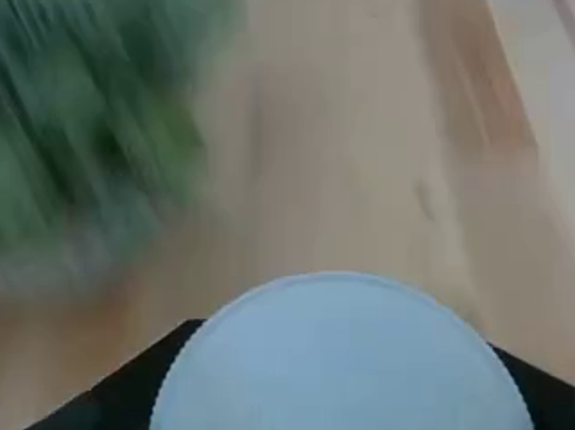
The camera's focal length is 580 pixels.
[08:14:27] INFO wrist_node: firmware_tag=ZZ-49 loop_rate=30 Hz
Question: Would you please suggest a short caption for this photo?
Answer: Blurred wrist-camera view in motion

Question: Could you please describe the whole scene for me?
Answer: A pale, round object with a ridged edge fills the bottom centre, with dark parts that appear to be the gripper on either side of it. Behind it is a brownish, wood-like surface, with a blurry green patch at the upper left. The background is smeared by motion, so its details are hard to make out.

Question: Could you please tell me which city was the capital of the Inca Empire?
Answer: The capital of the Inca Empire was Cusco.

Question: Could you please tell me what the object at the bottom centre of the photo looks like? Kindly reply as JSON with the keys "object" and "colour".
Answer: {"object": "round lid or cap with a finely ridged edge", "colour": "pale bluish white"}

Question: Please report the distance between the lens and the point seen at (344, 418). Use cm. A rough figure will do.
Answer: about 7 cm

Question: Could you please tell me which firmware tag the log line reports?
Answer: The log line reports the firmware tag ZZ-49.

